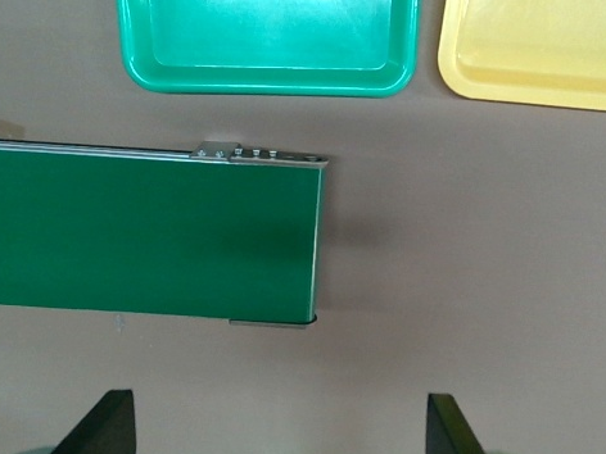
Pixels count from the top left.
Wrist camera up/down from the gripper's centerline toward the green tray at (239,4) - up
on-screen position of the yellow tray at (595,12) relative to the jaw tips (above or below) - above
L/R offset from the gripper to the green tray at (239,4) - left 55 mm
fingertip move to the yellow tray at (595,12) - right 255 mm, up 213 mm and forward 289 mm
